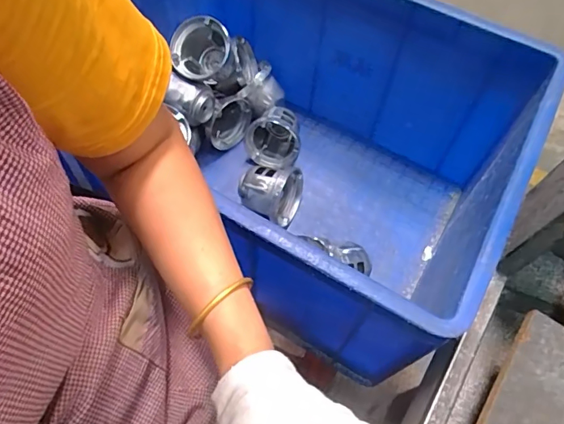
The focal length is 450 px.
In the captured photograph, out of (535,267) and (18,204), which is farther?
(535,267)

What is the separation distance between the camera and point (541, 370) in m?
0.37

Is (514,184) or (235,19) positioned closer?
(514,184)

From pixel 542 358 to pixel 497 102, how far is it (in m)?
0.39

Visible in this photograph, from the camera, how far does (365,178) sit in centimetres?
78.5

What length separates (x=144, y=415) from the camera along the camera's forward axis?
0.38m

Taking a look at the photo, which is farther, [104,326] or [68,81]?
[104,326]

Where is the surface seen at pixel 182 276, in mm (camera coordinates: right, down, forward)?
(-71, 46, 324)

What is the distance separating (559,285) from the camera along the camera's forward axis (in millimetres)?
532

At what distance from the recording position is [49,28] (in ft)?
0.71

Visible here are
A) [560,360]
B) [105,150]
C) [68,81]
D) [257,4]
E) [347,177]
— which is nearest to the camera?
[68,81]

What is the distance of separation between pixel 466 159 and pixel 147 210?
0.57 m

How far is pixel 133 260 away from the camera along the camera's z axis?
39.3 centimetres

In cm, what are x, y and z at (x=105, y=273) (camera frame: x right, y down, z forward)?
(-14.8, 5.1, 38.2)

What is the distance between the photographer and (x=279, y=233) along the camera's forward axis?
404 millimetres

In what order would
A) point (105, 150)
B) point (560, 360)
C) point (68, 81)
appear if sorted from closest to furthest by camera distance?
1. point (68, 81)
2. point (105, 150)
3. point (560, 360)

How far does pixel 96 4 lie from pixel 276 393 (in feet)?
0.80

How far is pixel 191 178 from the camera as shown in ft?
1.16

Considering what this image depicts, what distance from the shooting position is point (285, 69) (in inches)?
30.38

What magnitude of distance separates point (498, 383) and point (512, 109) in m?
0.41

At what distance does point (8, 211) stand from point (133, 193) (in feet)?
0.44

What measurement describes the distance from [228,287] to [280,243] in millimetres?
90

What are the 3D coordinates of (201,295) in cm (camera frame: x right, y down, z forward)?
(-5.7, 5.9, 31.9)
